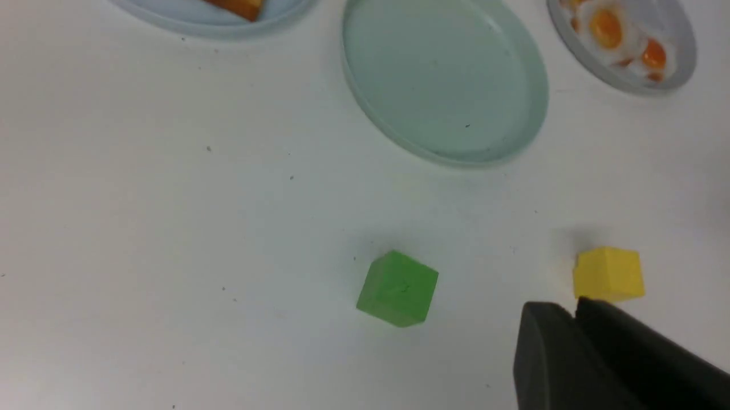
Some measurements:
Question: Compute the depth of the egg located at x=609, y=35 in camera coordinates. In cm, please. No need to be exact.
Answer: 51 centimetres

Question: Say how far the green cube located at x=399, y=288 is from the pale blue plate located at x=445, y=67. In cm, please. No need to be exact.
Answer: 21 centimetres

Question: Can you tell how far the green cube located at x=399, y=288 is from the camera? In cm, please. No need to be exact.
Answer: 32 centimetres

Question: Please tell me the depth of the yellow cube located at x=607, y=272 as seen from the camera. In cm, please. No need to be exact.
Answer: 38 centimetres

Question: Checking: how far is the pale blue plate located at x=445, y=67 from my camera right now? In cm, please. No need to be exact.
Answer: 43 centimetres

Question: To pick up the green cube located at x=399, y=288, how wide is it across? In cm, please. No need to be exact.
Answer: 4 centimetres

